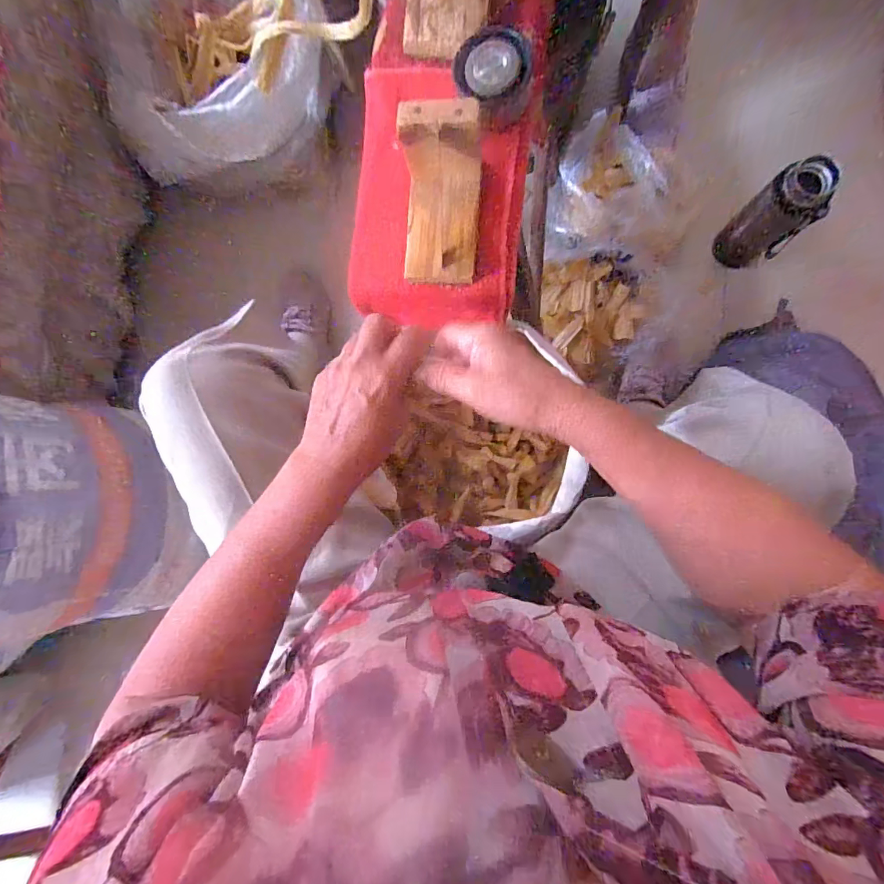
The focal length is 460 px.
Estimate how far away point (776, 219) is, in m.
0.622
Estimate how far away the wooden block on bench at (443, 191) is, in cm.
36.1
